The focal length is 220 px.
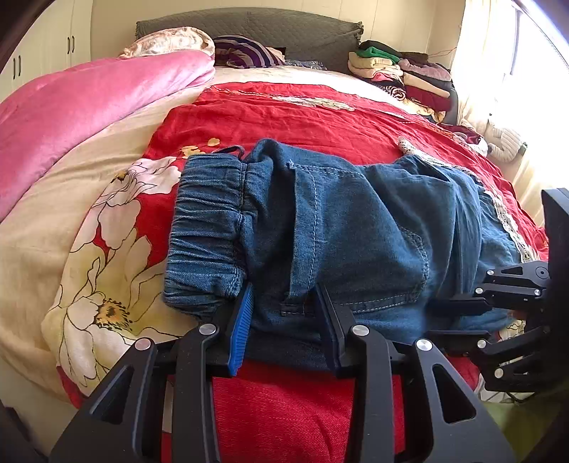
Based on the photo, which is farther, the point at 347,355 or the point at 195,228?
the point at 195,228

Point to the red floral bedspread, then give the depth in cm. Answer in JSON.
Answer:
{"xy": [284, 110], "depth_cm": 31.9}

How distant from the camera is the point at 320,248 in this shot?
11.8 centimetres

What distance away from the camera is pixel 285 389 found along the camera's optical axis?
0.094 m

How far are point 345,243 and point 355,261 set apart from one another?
0.012 metres

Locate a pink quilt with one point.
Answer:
[78, 114]

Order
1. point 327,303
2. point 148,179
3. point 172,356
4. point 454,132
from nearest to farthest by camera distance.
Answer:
1. point 172,356
2. point 327,303
3. point 148,179
4. point 454,132

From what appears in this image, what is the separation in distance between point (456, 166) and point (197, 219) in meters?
0.463

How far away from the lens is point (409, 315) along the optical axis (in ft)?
0.383

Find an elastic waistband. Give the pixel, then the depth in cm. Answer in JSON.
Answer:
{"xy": [210, 228], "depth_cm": 10.3}

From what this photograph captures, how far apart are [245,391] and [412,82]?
2.069 metres

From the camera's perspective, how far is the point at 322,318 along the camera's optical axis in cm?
8.8

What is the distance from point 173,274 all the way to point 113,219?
11.1cm

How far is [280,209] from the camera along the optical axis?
0.389ft

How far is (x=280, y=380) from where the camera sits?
0.098 metres

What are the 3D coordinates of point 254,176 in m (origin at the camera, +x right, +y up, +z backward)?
(-0.015, 0.032, -0.116)

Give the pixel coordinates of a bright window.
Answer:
(515, 71)

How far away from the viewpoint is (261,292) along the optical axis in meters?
0.110

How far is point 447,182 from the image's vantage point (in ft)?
0.568

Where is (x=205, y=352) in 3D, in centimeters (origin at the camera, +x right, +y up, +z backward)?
(-2.6, -4.0, -6.4)

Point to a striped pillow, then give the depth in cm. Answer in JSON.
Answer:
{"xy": [245, 51], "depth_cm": 105.4}

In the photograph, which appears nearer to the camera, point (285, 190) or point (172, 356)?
point (172, 356)

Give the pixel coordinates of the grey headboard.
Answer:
(248, 25)
